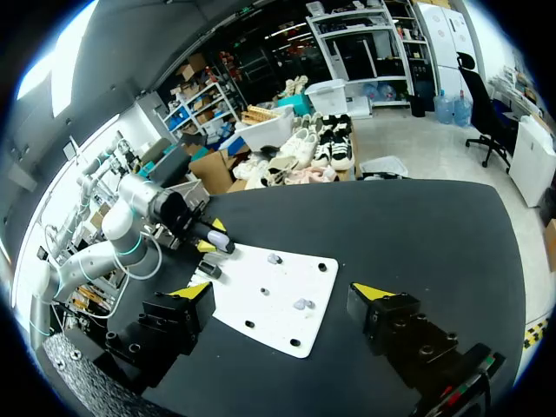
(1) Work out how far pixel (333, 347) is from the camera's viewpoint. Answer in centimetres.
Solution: About 19.3 cm.
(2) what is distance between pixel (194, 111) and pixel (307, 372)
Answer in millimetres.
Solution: About 4505 mm.
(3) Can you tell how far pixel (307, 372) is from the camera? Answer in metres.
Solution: About 0.180 m.
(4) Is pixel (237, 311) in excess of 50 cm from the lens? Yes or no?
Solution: No.
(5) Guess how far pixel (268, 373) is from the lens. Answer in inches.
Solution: About 7.6 in.
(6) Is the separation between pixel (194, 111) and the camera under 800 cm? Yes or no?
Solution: Yes.
